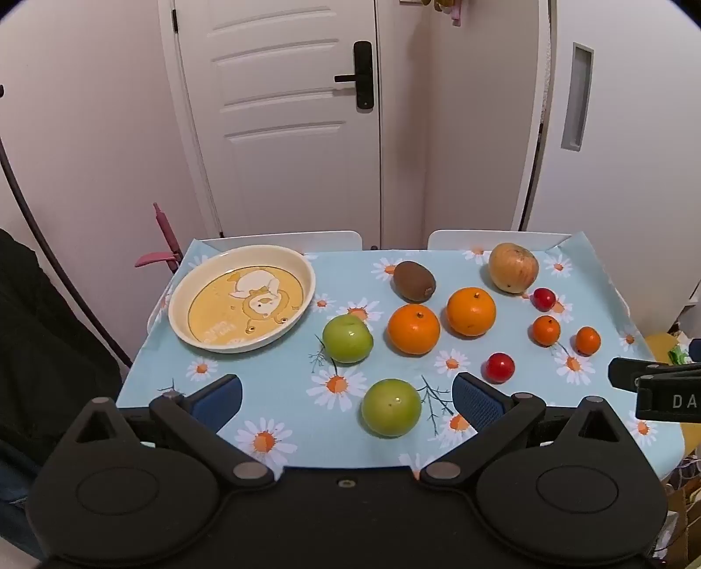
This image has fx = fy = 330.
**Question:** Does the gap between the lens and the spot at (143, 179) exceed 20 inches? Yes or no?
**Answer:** Yes.

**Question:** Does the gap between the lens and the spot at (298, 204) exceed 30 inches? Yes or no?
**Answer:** Yes.

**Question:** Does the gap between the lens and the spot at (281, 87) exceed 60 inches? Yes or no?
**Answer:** No.

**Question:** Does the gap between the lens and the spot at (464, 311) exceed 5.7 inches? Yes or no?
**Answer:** Yes.

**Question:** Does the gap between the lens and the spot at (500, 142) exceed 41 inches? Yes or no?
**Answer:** No.

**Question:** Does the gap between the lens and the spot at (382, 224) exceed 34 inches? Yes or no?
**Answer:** Yes.

